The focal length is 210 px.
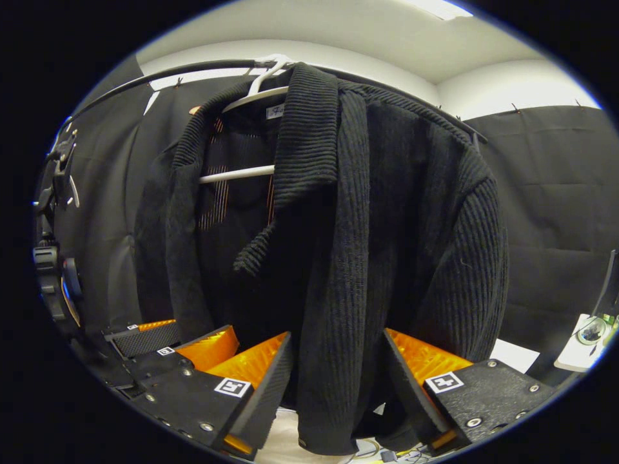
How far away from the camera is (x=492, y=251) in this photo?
77 mm

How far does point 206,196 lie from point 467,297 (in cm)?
21.7

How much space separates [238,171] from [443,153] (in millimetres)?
157

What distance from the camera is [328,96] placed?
10.7 cm

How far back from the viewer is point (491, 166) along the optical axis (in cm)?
81.9

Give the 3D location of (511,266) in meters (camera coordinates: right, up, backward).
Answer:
(1.042, -0.200, -0.678)

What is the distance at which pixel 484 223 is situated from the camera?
7.9cm

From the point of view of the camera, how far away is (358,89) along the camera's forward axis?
11.9 centimetres

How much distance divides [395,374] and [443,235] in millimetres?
92

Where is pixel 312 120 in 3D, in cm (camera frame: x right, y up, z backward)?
(0.0, 7.2, -10.3)

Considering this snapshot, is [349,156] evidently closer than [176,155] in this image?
Yes

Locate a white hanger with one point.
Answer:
(236, 174)

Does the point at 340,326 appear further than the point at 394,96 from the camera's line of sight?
No

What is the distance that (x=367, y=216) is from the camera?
0.104m

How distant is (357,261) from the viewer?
0.099 meters

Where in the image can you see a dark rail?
[178, 71]

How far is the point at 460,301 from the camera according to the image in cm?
8.1

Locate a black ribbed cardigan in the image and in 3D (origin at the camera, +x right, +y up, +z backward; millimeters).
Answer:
(384,225), at (47, 5, -125)

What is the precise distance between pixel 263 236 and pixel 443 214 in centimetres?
10.2
